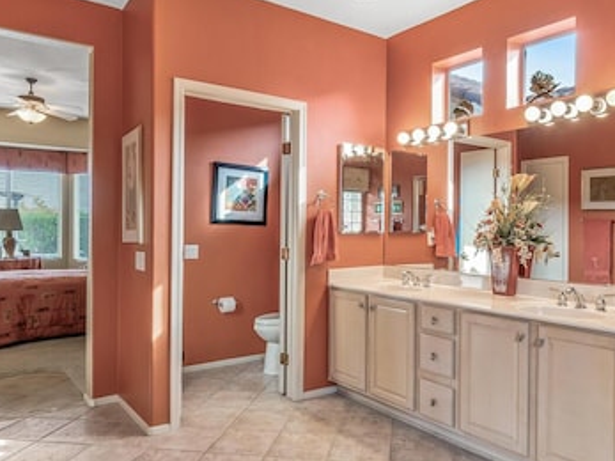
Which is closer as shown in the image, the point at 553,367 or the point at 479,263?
the point at 553,367

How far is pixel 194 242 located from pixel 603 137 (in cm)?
328

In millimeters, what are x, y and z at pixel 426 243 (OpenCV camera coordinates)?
(880, 98, 3730)

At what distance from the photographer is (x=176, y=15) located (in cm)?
322

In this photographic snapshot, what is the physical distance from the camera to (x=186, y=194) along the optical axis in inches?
179

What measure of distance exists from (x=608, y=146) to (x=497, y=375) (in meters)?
1.38

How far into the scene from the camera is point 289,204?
3.77m

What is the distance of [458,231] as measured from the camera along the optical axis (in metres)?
3.51

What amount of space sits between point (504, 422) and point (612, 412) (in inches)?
22.8

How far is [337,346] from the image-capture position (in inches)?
148

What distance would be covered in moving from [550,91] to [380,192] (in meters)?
1.45

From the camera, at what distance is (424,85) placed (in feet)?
12.5

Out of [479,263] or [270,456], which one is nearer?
[270,456]

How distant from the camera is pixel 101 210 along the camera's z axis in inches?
148

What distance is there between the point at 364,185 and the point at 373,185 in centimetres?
8

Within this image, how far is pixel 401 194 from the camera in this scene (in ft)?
13.0

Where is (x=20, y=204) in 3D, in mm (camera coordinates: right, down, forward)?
(-4130, -371, 7887)

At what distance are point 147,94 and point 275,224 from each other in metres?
2.08

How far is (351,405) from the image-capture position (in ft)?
11.9

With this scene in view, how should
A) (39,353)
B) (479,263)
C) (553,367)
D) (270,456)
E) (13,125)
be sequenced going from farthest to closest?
(13,125)
(39,353)
(479,263)
(270,456)
(553,367)

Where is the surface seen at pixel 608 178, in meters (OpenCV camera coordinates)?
(1.64, -0.28, 2.69)

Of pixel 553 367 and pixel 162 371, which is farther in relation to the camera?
pixel 162 371

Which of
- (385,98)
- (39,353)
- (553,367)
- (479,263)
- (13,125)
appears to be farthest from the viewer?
(13,125)
